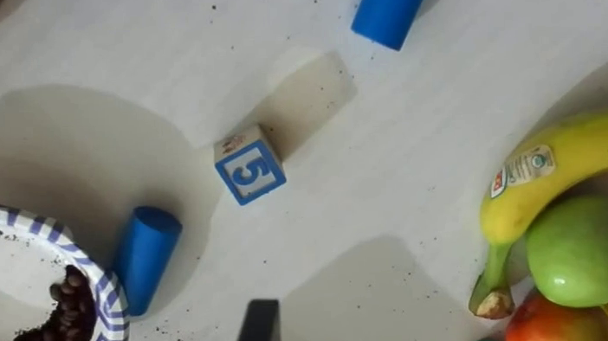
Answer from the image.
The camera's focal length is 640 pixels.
If this photo were mirrored horizontally, which would appear on the right, the letter block @ x=249, y=167 or the green apple? the letter block
To move the green apple toward the frame edge it is already nearest, should the wrist yaw right or left? left
Setting something down next to the banana but not between the letter block @ x=249, y=167 and the banana, which side of the banana should it go, right or left? right
If the items were numbered upward starting from the bottom of the picture, which of the banana or the green apple gets the smaller number? the green apple
For someone being photographed and looking back at this camera, is the banana on their left or right? left
